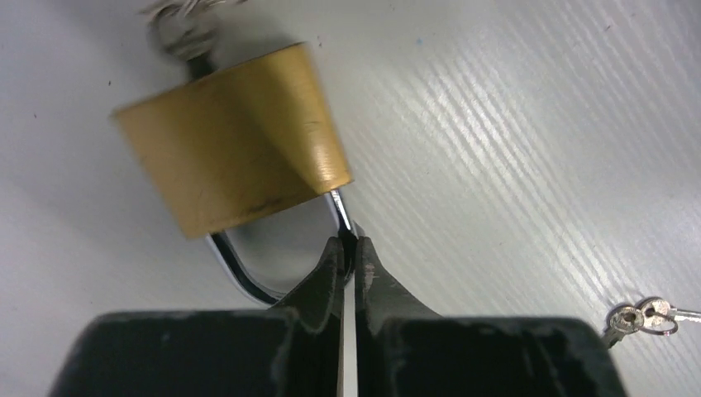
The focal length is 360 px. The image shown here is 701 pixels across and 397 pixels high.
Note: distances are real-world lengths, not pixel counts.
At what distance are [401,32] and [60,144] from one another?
13.3 cm

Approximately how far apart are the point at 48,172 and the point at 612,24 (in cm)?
21.7

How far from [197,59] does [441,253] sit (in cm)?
12.1

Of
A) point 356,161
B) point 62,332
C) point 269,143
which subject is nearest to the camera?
point 269,143

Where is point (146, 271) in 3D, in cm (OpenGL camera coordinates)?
(-9.0, -3.1, -15.3)

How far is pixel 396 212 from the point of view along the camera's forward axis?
5.79 inches

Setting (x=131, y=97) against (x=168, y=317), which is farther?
(x=131, y=97)

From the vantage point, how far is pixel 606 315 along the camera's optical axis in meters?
0.169

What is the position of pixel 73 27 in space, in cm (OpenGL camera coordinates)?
(-9.6, 5.9, -12.1)

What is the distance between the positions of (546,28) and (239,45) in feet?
0.356

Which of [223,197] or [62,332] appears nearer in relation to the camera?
[223,197]

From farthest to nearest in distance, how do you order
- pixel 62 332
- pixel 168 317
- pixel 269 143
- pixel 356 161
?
pixel 62 332 > pixel 356 161 > pixel 269 143 > pixel 168 317

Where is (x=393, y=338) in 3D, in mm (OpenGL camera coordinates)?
(4, -13, -35)

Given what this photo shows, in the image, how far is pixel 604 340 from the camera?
0.173m

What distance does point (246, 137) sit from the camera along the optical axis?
4.50 inches

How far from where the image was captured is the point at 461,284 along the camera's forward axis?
160 millimetres

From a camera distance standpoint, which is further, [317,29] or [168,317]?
[317,29]

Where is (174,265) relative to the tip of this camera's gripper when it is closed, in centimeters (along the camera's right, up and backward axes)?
(-7.6, -1.0, -0.3)

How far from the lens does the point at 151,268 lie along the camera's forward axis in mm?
152

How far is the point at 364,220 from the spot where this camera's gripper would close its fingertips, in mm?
12

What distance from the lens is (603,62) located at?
130 mm

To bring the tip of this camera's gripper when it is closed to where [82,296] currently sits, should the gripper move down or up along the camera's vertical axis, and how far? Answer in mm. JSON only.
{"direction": "down", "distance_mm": 24}

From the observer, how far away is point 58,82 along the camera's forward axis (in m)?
0.126

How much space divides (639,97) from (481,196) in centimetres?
6.9

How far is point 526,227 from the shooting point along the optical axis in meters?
0.151

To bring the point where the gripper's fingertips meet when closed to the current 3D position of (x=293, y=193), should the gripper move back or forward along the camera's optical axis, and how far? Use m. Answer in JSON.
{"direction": "back", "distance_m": 0.027}

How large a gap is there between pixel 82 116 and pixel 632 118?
20.8 centimetres
